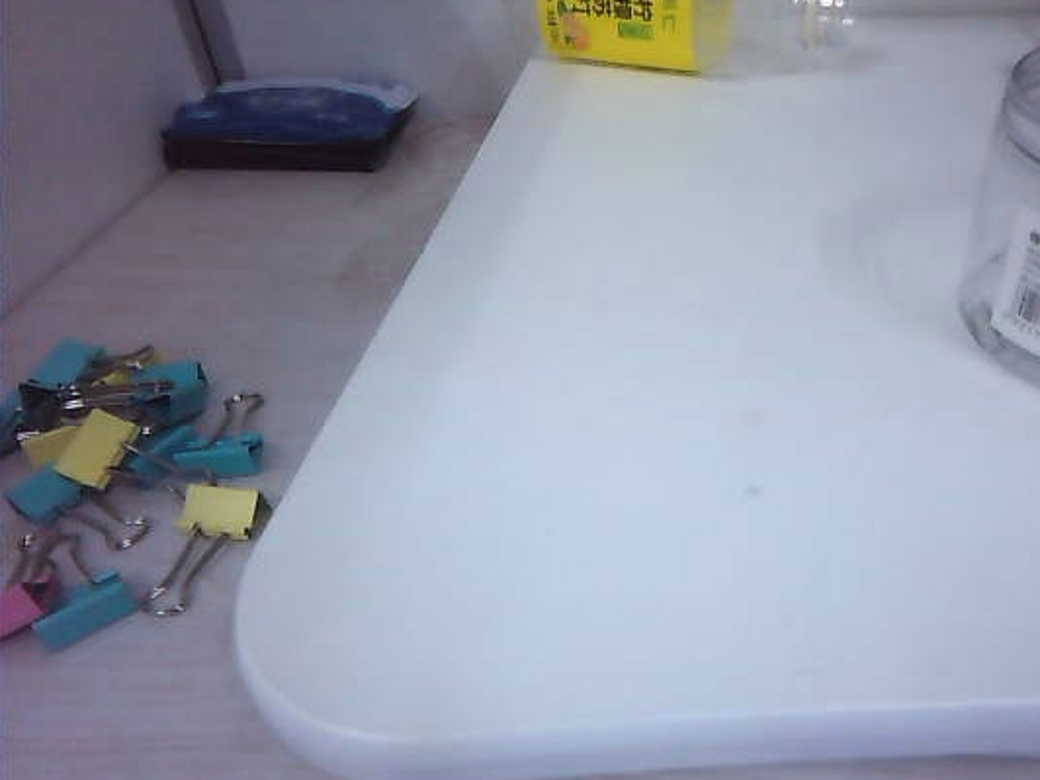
1. What length does the yellow clip at (100, 438) have? Write numbers in words.
One inch
